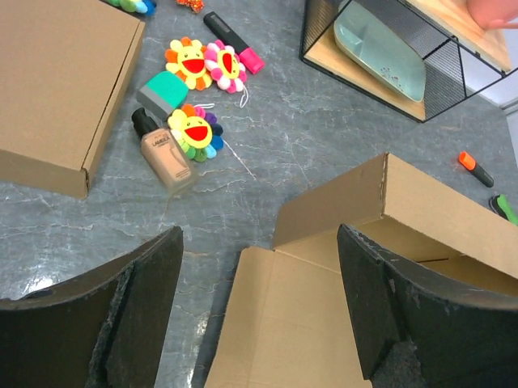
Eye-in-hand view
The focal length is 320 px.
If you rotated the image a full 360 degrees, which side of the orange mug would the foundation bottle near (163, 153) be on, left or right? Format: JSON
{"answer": "left"}
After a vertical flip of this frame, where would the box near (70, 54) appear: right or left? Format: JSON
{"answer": "left"}
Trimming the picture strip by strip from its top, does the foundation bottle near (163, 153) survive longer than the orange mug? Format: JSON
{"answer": "yes"}
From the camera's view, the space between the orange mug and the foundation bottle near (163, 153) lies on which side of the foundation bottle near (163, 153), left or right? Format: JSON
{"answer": "right"}
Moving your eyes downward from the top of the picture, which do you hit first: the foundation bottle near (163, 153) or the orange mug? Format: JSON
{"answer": "the orange mug"}
